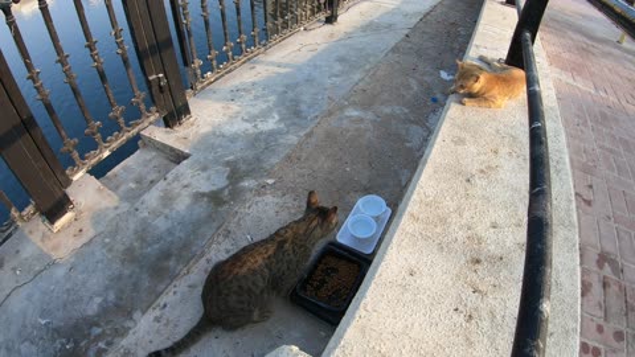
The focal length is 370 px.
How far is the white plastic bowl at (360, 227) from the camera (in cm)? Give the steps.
Edge pixels: (347, 226), (377, 226)
Actual size ≈ 19.9 cm
Size in pixels = 377 - 347 = 30 px
Depth = focal length · actual size / size in pixels = 370 · 19.9 / 30 = 245.4 cm
